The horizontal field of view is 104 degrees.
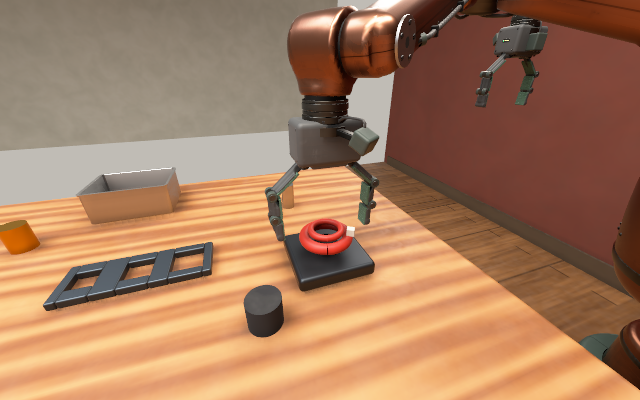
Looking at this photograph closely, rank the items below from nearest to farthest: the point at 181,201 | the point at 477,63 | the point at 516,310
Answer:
the point at 516,310, the point at 181,201, the point at 477,63

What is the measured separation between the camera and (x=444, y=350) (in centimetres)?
32.8

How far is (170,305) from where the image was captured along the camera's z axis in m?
0.393

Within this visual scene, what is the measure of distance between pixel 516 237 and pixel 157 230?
2.490 metres

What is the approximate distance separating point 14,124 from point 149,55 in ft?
8.475

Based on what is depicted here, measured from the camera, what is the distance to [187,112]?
5.133 meters

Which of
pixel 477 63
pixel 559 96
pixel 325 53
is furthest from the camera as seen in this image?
pixel 477 63

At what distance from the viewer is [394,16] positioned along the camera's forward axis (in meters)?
0.240

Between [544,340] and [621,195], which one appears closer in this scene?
[544,340]

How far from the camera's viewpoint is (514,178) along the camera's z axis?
6.762ft

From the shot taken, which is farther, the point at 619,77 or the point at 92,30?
the point at 92,30

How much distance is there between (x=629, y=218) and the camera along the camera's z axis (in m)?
0.468

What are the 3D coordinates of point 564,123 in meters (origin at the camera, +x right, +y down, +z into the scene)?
(1.656, -0.518, 1.699)

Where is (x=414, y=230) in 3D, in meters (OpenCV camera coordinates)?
(0.218, 0.070, 0.579)

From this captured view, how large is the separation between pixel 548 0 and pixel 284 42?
5752 mm

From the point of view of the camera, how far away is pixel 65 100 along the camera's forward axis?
4449 mm

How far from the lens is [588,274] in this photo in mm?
1679

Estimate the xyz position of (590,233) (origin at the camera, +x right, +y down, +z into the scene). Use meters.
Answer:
(1.785, 0.221, 1.656)

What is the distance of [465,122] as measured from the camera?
7.918 feet

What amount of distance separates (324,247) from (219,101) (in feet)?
18.613

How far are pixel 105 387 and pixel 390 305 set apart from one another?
37.6 cm

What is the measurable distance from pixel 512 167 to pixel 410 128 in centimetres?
134.9
